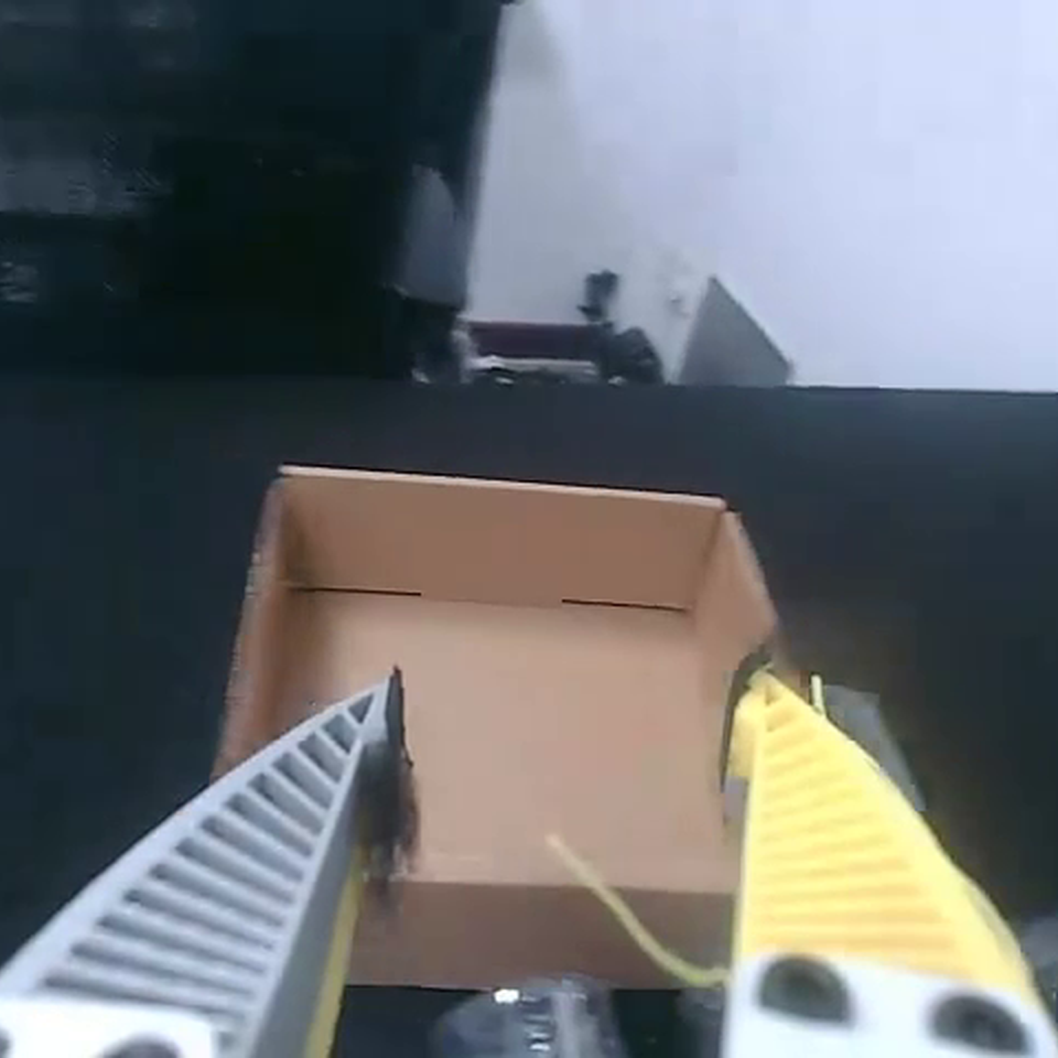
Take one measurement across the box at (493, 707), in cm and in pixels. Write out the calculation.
Physical span: about 15.9 cm
Edge pixels: (472, 985), (510, 484)
Span in the image = sqrt((510 - 472)^2 + (985 - 484)^2) = 502 px
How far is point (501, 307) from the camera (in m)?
2.07
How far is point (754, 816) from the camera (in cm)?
10.3
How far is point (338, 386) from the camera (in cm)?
47.7
